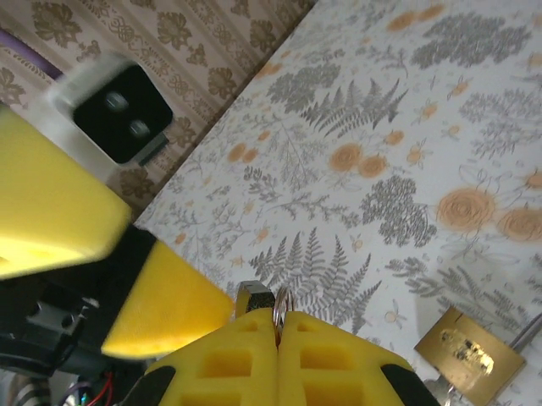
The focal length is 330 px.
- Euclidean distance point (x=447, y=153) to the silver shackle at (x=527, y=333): 6 in
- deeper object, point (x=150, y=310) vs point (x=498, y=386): Point (x=498, y=386)
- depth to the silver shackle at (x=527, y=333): 8 in
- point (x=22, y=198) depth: 3 in
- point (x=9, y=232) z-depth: 3 in
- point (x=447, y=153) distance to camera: 12 in
